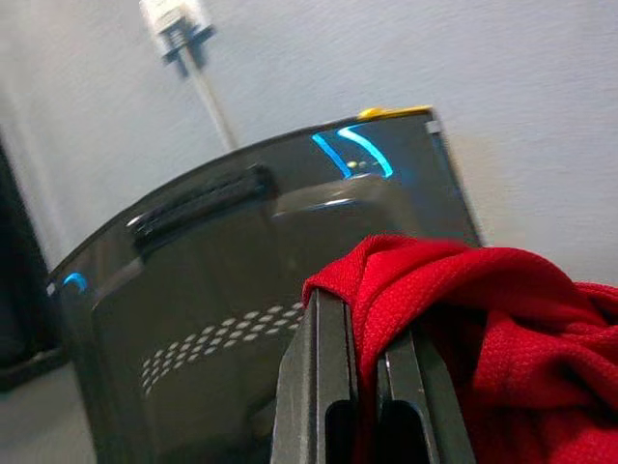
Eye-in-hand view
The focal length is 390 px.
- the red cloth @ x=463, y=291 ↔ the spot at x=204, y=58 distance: 53.7 centimetres
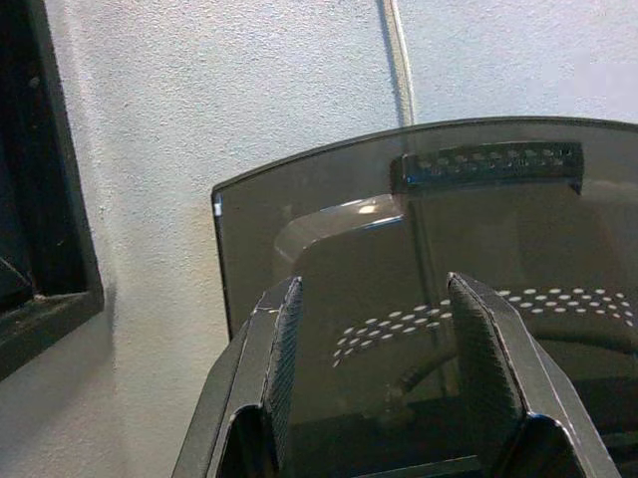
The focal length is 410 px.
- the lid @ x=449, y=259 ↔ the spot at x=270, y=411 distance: 29.0 centimetres
